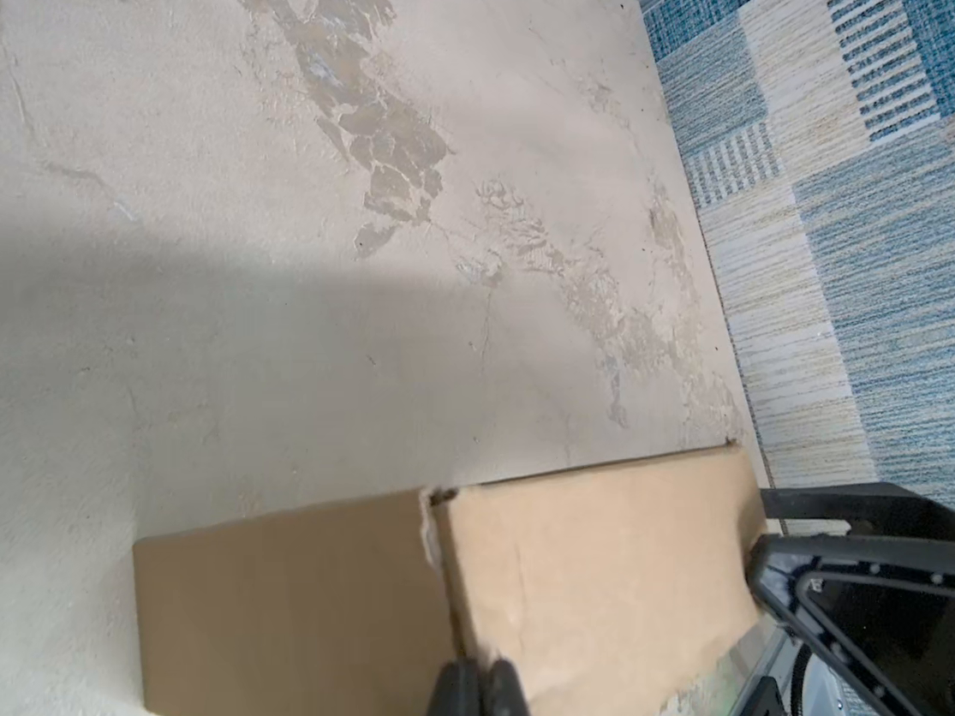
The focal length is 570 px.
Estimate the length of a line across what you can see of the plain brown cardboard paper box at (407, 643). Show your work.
True size ≈ 19.0 cm
Edges: (144, 681), (749, 596)
Size in the image = √((749 - 144)² + (681 - 596)²) = 611 px
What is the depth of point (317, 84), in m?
0.30
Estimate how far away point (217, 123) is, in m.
0.26
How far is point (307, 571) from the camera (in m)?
0.12
